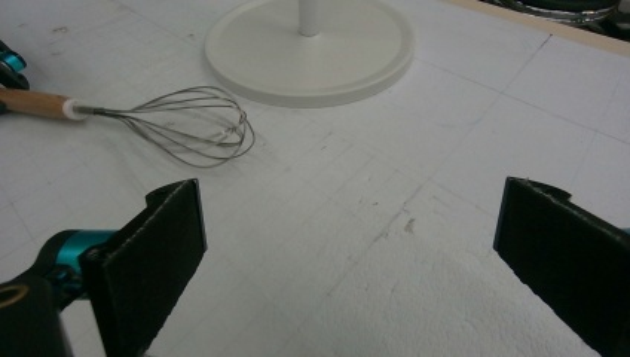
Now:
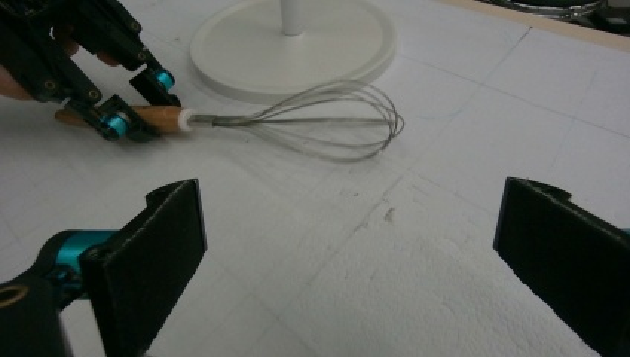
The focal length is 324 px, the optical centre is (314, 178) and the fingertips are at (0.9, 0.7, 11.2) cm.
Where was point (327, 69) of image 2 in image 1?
[345, 72]
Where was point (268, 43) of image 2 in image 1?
[284, 44]
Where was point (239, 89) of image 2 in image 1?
[255, 91]
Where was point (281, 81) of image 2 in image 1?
[298, 83]
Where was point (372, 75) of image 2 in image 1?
[390, 79]
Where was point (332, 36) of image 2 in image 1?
[349, 38]
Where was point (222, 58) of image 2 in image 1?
[237, 57]
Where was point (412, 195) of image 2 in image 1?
[432, 206]
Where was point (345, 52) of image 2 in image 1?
[363, 55]
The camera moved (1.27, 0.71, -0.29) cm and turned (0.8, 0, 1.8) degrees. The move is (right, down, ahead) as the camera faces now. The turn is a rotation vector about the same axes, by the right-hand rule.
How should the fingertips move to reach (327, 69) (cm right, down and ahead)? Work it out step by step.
Same point in image 1: (345, 72)
Lens distortion: small
With the camera's turn undone = (345, 72) rotated by (-0.8, 0, -1.8) degrees = (342, 76)
Disparity in x = 342 - 327 = 15 px
Pixels from centre = 342 - 314 = 28 px
Depth = (focal length × move right - pixels from centre × move ahead) / disparity = (324 × 1.27 - 28 × (-0.29)) / 15 = (411.48 - (-8.12)) / 15 = 419.6 / 15 = 28.0 cm
Right of the camera = (x - centre x) × depth / focal length = (327 - 314) × 28.0 / 324 = 1.1 cm
Down from the camera = (y - centre y) × depth / focal length = (69 - 178) × 28.0 / 324 = -9.4 cm
From the fingertips = (right, down, depth) - fingertips = (1.1, -9.4, 28.0) - (0.9, 0.7, 11.2) = (0.2, -10.1, 16.8) cm
Between the fingers? no
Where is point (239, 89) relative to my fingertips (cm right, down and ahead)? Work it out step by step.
Same point in image 1: (255, 91)
Lens distortion: small
With the camera's turn undone = (255, 91) rotated by (-0.8, 0, -1.8) degrees = (253, 98)
Disparity in x = 253 - 239 = 14 px
Pixels from centre = 253 - 314 = -61 px
Depth = (focal length × move right - pixels from centre × move ahead) / disparity = (324 × 1.27 - (-61) × (-0.29)) / 14 = (411.48 - 17.69) / 14 = 393.79 / 14 = 28.1 cm
Right of the camera = (x - centre x) × depth / focal length = (239 - 314) × 28.1 / 324 = -6.5 cm
Down from the camera = (y - centre y) × depth / focal length = (89 - 178) × 28.1 / 324 = -7.7 cm
From the fingertips = (right, down, depth) - fingertips = (-6.5, -7.7, 28.1) - (0.9, 0.7, 11.2) = (-7.4, -8.4, 16.9) cm
Between the fingers? no
